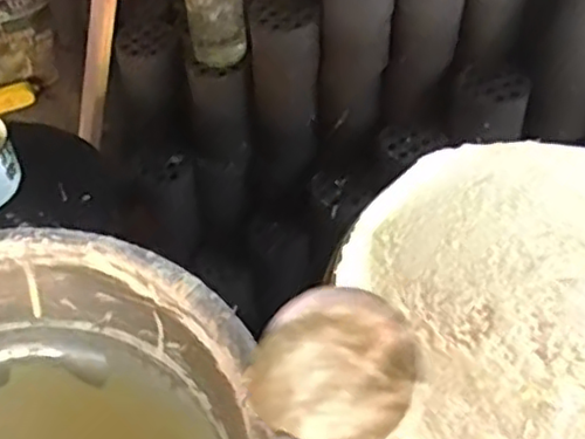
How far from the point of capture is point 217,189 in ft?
4.153

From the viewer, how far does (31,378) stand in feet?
3.008

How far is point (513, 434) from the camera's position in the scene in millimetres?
535

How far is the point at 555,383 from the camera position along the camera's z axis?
557 mm

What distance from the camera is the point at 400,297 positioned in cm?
61.6

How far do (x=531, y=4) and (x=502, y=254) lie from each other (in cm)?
56.6

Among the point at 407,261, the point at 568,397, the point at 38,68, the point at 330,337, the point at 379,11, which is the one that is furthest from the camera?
the point at 38,68

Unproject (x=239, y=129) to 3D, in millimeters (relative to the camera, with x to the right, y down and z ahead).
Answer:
(-86, -145, 1224)

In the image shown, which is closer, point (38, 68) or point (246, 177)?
point (246, 177)

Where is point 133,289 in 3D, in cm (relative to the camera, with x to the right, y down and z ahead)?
(-17.7, 7.8, 85.0)

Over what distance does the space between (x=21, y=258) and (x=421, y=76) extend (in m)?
0.626

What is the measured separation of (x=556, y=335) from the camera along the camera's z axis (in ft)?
1.906

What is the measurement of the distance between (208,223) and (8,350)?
1.497 feet

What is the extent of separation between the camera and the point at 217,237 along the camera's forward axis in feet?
4.248

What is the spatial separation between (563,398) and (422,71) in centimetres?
67.6

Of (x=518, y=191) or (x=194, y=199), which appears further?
(x=194, y=199)

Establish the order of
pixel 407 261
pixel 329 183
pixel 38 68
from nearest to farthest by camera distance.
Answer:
pixel 407 261 < pixel 329 183 < pixel 38 68

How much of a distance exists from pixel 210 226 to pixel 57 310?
1.412ft

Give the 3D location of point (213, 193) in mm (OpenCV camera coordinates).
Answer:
(-132, -43, 1269)

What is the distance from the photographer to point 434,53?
111.1 cm

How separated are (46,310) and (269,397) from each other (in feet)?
1.792

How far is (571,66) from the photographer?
1035 mm

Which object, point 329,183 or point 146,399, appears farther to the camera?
point 329,183
